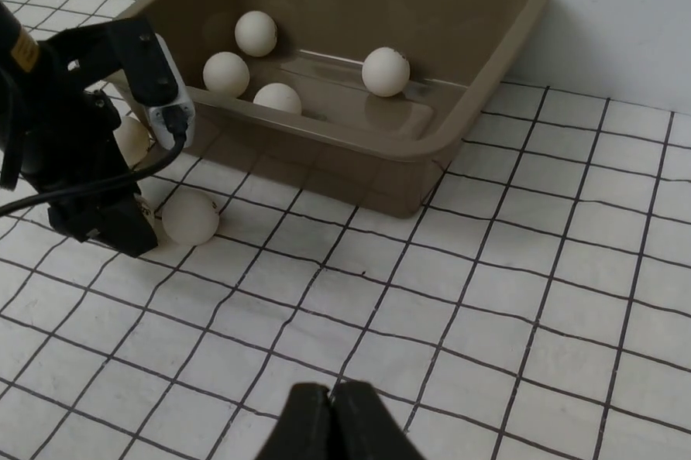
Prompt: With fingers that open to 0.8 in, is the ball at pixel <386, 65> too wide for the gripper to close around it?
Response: yep

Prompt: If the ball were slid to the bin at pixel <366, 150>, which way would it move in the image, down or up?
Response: down

